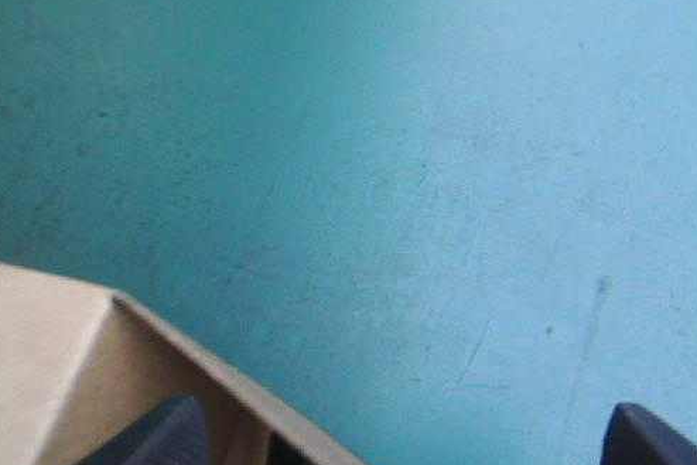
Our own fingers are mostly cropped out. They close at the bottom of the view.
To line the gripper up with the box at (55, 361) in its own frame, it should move 9.5 cm to the left and 2.0 cm down.
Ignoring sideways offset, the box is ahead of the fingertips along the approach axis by 6.9 cm.
